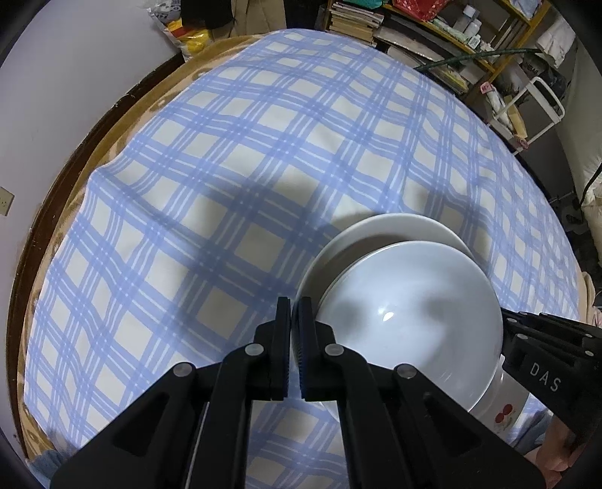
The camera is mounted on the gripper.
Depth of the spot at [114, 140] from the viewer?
Around 264 millimeters.
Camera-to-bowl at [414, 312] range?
Around 139 millimeters.
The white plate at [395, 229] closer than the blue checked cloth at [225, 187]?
Yep.
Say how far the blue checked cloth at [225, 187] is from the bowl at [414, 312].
Around 167 millimeters.
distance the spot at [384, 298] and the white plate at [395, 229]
Around 45 millimeters.
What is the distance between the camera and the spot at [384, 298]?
Around 137 millimeters.
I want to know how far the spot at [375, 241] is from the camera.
Around 141 millimeters.
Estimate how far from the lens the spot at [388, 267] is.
Around 128 millimeters.
